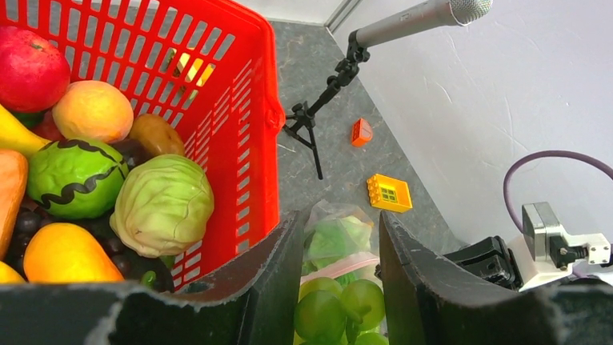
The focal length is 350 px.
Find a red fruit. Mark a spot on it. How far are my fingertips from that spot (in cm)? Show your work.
Where the fingertips would meet: at (340, 216), depth ≈ 14.9 cm
Red fruit: at (34, 64), depth ≈ 32.8 cm
Ahead = object depth − fingertip depth = 32.8 − 14.9 = 17.9 cm
Right of the fingertips ≈ -29.5 cm
Down from the fingertips ≈ -12.3 cm
Total distance = √(ahead² + right² + down²) = √(17.9² + (-29.5)² + (-12.3)²) = 36.6 cm
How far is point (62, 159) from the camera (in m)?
0.306
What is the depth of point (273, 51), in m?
0.379
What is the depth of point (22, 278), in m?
0.273
